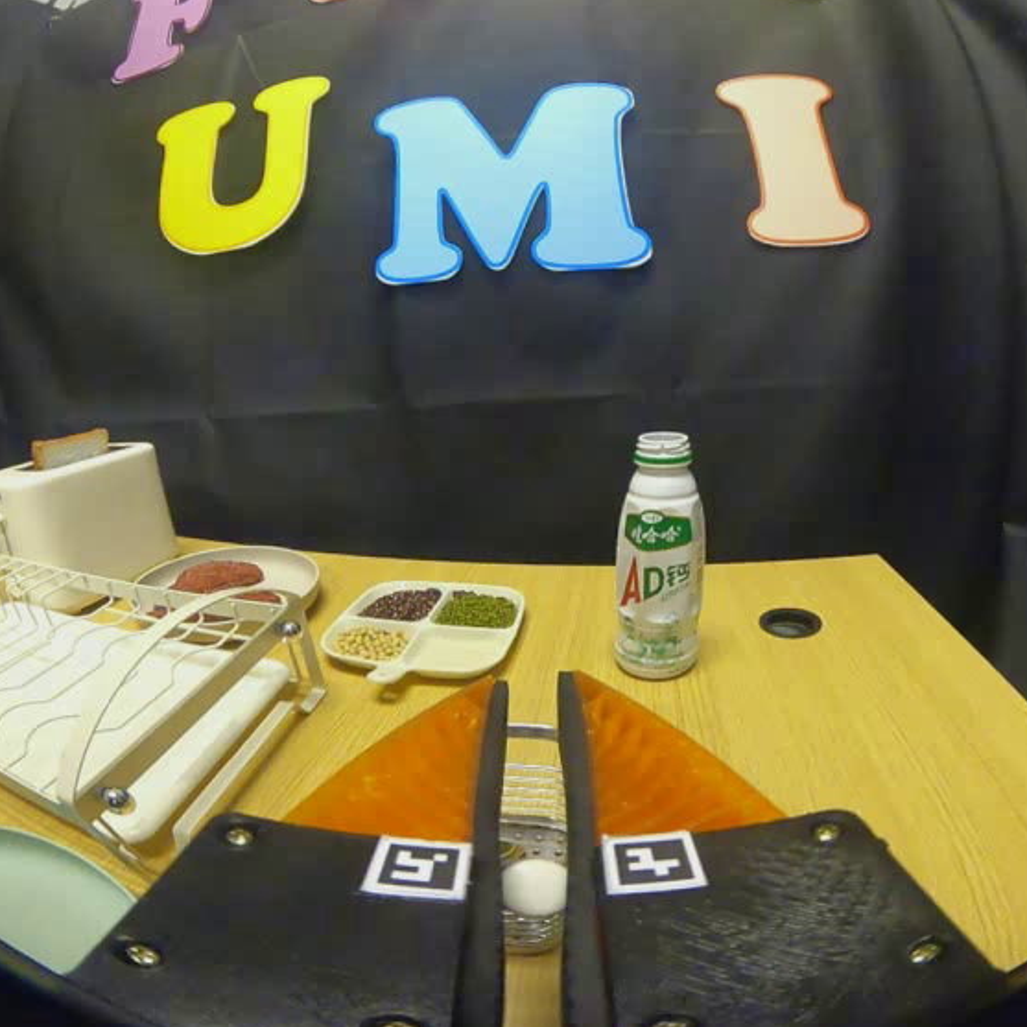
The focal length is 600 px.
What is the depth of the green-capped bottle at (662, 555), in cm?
40.4
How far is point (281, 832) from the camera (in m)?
0.062
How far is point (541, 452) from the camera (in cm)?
74.4
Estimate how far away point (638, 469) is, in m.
0.397
